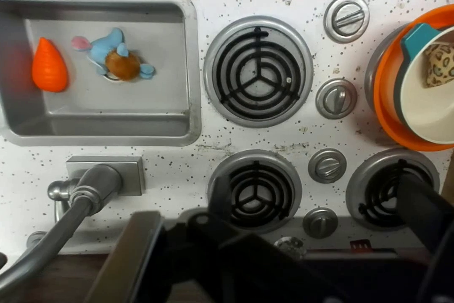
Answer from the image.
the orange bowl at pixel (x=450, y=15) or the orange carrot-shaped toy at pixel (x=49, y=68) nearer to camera Comparing the orange bowl at pixel (x=450, y=15) and the orange carrot-shaped toy at pixel (x=49, y=68), the smaller distance from the camera belongs to the orange bowl.
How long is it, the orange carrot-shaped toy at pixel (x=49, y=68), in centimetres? From one end to the other, the orange carrot-shaped toy at pixel (x=49, y=68) is roughly 6.1 centimetres.
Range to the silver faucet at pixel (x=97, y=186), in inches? From the viewpoint of this photo, the silver faucet at pixel (x=97, y=186) is 14.4 inches away.
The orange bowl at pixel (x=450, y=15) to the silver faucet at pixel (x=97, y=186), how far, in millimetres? Measured point to point, the orange bowl at pixel (x=450, y=15) and the silver faucet at pixel (x=97, y=186) are 431 millimetres apart.
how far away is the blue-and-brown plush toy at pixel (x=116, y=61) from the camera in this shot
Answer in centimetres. Measured from the camera, the blue-and-brown plush toy at pixel (x=116, y=61) is 39.6 centimetres away.
